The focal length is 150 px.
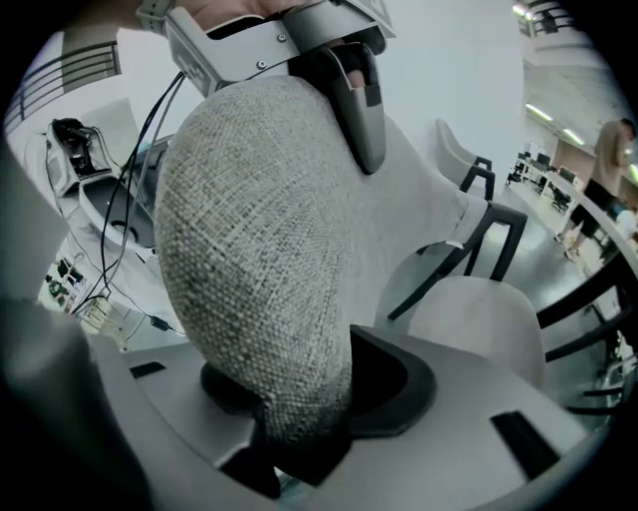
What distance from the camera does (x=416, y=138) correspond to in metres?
0.706

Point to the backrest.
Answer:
(260, 260)

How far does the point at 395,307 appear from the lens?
31.76 inches

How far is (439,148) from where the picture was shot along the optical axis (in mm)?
547

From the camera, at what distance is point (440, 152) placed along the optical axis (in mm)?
550

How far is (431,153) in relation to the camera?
73.6 centimetres
